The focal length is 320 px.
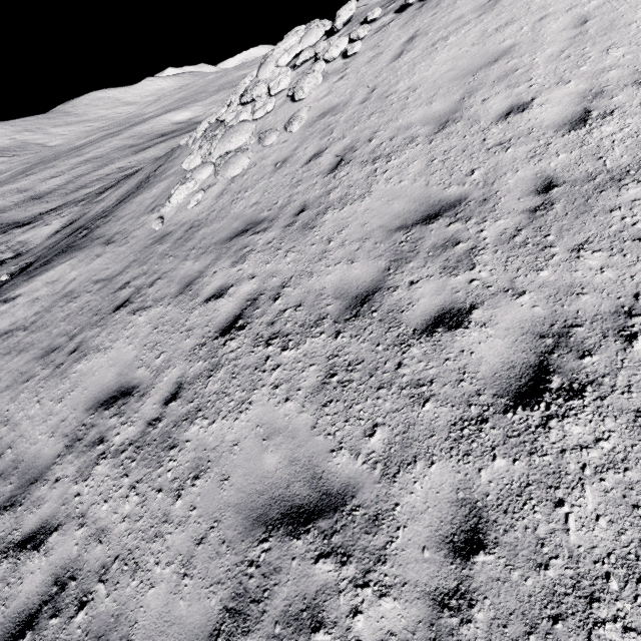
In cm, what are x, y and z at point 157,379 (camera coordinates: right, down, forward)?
(-264, 95, 521)

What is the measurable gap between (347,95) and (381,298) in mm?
7309

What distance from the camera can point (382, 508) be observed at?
2740 millimetres

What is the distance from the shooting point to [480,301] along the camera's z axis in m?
3.54

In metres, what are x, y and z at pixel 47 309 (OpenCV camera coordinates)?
(-8.48, -0.33, 9.96)

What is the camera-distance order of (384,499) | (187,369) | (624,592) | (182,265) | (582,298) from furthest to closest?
(182,265) → (187,369) → (582,298) → (384,499) → (624,592)

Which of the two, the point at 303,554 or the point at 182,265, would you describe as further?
the point at 182,265

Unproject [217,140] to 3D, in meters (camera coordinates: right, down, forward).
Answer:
(-3.57, -6.26, 11.16)

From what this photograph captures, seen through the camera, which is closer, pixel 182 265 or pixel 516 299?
pixel 516 299

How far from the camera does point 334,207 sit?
19.7 feet

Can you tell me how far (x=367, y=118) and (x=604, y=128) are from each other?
466cm

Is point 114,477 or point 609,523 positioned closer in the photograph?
point 609,523

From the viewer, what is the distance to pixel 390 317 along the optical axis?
3.94 meters

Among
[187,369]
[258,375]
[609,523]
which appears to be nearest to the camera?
[609,523]

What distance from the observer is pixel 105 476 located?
4402 millimetres

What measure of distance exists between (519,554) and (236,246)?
6425 mm

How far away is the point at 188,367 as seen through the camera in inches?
199

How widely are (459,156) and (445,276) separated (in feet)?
8.54

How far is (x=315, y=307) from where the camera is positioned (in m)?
4.61

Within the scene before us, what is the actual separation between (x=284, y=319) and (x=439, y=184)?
325 cm

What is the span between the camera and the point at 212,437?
401 centimetres

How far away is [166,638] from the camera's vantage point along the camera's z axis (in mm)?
2850

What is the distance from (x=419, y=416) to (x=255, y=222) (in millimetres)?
5677
